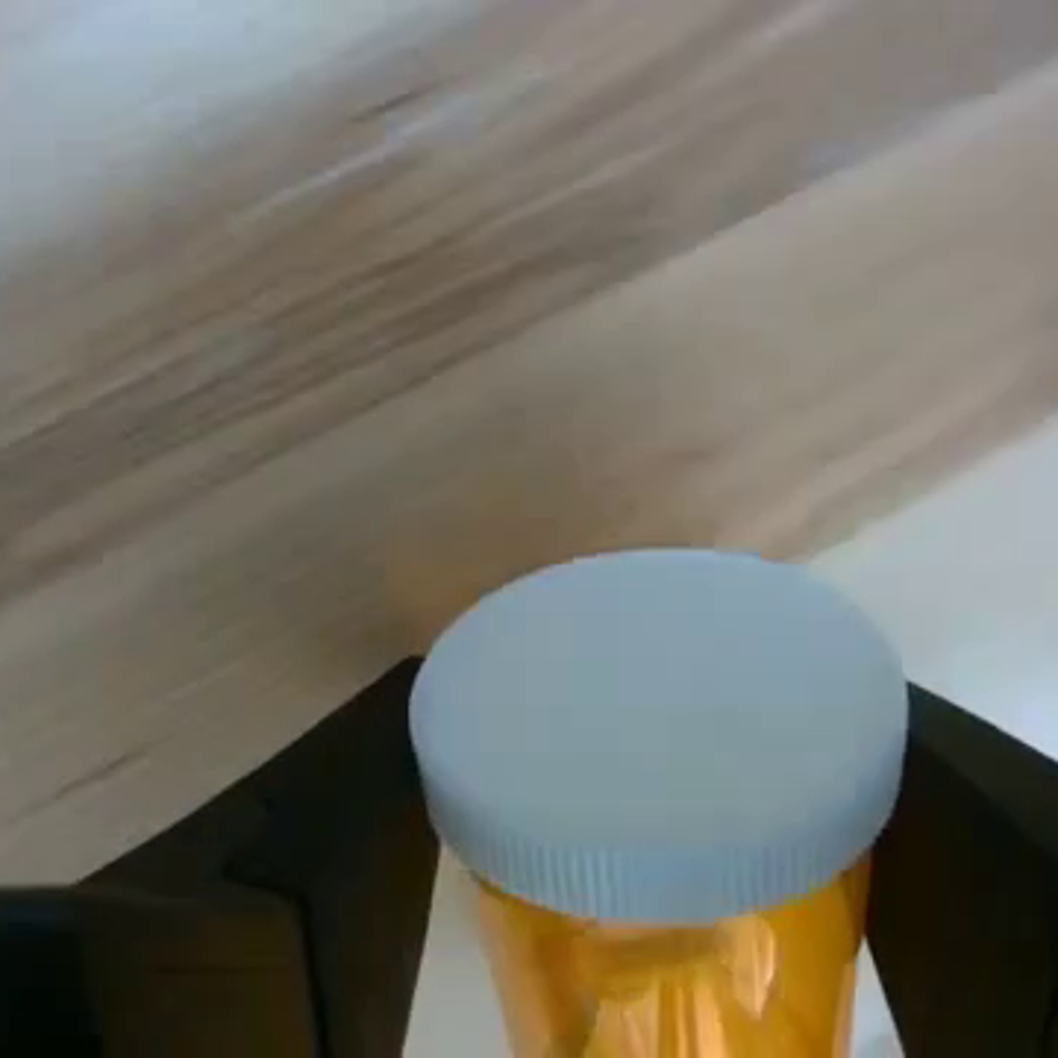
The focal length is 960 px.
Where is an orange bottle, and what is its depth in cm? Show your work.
Location: (659, 886)
Endpoints: (430, 803), (894, 803)
Size in the image = 894 - 430 = 464 px
Physical size: about 3.8 cm
Distance from the camera = focal length * physical size / size in the image = 960 * 3.8 / 464 = 7.9 cm
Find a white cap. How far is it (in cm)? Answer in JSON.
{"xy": [662, 721], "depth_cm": 8.2}
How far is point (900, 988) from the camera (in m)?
0.08
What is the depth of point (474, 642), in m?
0.09
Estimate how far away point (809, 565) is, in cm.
12.6
